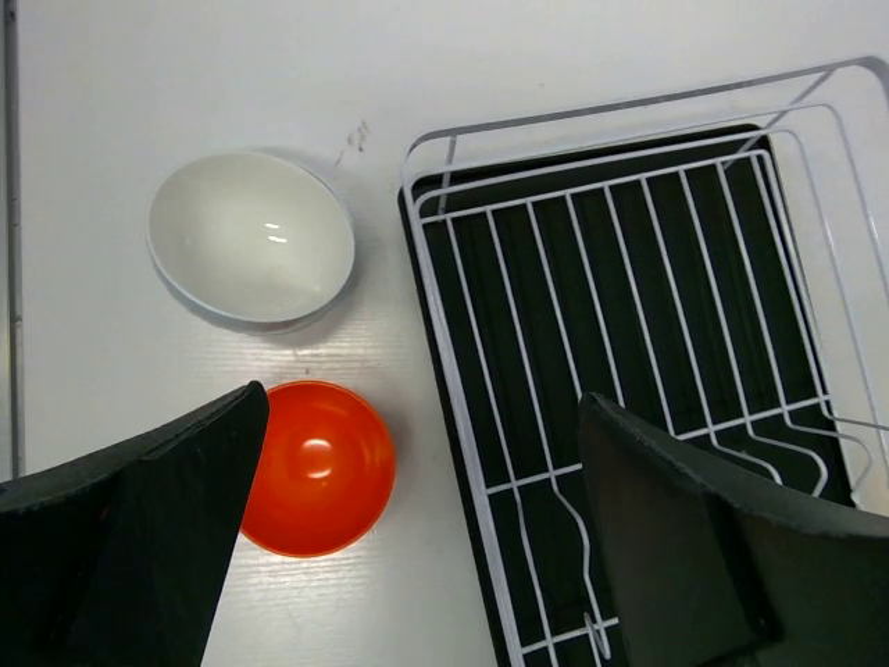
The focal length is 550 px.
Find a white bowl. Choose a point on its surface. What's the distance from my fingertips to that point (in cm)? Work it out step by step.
Where the fingertips would meet: pixel (420, 401), depth ≈ 14.9 cm
White bowl: pixel (252, 236), depth ≈ 37.1 cm
Forward = object depth - fingertip depth = 37.1 - 14.9 = 22.2 cm
Right of the fingertips ≈ -12.4 cm
Down from the fingertips ≈ -8.6 cm
Straight-line distance = √(forward² + right² + down²) = √(22.2² + (-12.4)² + (-8.6)²) = 26.8 cm
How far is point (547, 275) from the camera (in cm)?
38.6
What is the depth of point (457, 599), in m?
0.40
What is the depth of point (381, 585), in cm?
40.0
